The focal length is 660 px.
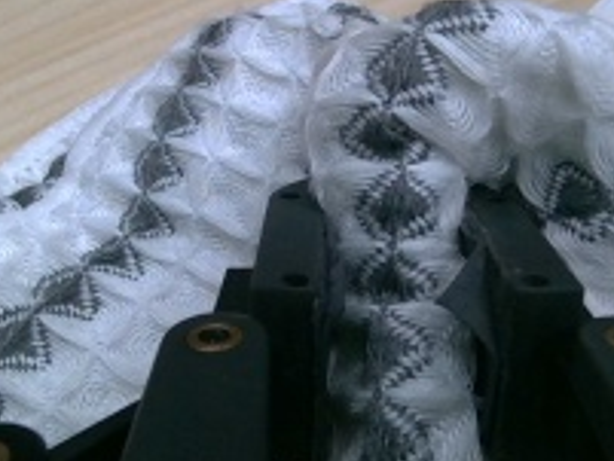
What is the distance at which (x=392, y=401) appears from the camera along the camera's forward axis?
8.1cm

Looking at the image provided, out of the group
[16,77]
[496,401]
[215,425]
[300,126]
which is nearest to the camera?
[215,425]

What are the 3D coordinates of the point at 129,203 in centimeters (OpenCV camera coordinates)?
(-2.9, -0.5, 11.0)

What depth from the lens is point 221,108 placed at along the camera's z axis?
0.367ft

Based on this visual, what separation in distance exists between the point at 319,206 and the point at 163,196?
1.11 inches

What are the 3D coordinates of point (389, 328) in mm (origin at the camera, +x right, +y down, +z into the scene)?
(11, 12, 85)

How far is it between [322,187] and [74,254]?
40mm

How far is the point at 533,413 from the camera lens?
7.9cm

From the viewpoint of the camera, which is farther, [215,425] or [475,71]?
[475,71]

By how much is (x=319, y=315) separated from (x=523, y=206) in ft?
0.119

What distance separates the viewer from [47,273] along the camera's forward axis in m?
0.100

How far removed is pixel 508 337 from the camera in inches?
3.01

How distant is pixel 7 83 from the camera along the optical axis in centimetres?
15.0

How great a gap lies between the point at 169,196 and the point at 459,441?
0.059m

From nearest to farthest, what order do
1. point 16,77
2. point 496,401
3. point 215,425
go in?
point 215,425 < point 496,401 < point 16,77

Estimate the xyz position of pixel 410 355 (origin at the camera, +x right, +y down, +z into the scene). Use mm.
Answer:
(13, 16, 83)

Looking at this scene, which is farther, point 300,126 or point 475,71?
point 300,126

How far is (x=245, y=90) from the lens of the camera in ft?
0.367

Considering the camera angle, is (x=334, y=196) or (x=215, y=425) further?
(x=334, y=196)

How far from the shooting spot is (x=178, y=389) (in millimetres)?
64

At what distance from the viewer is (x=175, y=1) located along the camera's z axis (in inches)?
6.79

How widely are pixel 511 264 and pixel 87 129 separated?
0.080 meters

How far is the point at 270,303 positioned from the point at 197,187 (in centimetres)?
3.8
